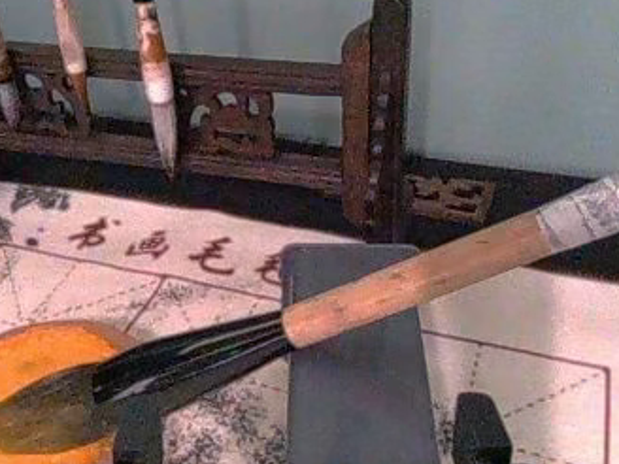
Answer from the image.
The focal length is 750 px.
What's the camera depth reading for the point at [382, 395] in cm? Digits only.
22.8

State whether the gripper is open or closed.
The gripper is open, with its two dark fingertips apart at the bottom of the photo.

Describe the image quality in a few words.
Grainy, soft and low-resolution

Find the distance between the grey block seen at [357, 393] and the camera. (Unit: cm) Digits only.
22.8

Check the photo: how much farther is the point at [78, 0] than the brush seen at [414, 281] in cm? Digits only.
25.0

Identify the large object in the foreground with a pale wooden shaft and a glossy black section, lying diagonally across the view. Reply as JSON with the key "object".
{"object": "calligraphy brush"}

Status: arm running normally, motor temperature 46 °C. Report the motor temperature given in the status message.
The motor temperature is 46 °C.

